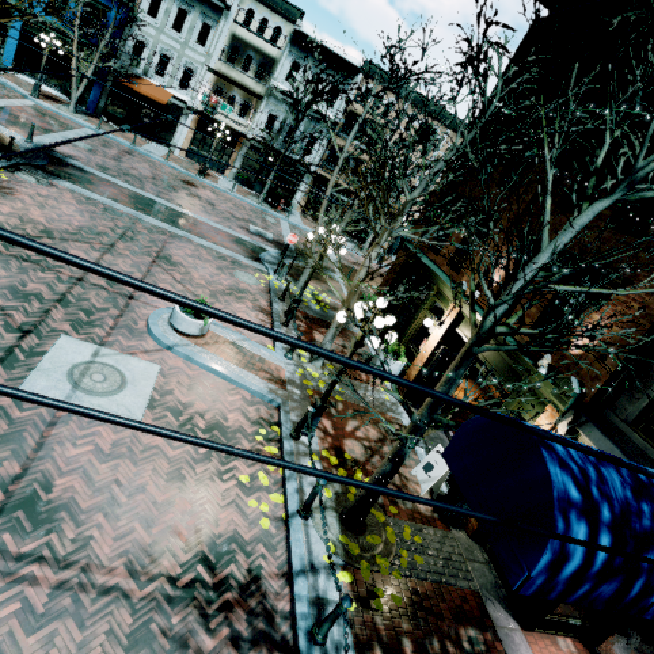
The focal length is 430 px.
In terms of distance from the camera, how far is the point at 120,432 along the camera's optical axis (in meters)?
8.02

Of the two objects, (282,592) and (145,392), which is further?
(145,392)

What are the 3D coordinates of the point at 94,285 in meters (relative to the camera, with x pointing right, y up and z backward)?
(-6.08, 1.14, -11.50)

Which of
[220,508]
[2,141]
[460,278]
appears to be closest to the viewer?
[220,508]

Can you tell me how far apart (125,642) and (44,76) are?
34.1 meters

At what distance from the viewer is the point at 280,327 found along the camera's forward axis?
1435cm

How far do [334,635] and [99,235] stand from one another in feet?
42.2

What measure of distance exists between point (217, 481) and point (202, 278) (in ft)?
28.0

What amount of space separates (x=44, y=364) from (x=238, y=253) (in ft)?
37.3

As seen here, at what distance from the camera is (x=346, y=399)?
41.1 ft

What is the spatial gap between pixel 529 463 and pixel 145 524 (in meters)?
5.51

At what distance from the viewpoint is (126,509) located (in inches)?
272

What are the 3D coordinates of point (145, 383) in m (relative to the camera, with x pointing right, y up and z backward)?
(-3.78, -1.13, -9.35)

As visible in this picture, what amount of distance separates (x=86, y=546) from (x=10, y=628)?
114 cm

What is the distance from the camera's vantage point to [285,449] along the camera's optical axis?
31.1 ft

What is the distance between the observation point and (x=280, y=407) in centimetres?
1068

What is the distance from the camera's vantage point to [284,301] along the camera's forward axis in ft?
53.8

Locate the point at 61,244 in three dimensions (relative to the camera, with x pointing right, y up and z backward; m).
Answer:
(-7.54, 2.39, -12.44)

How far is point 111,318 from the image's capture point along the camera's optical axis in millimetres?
10697

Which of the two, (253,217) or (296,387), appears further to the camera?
(253,217)

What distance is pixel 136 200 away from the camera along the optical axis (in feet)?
60.6

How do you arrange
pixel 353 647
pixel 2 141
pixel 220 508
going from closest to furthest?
pixel 353 647 < pixel 220 508 < pixel 2 141
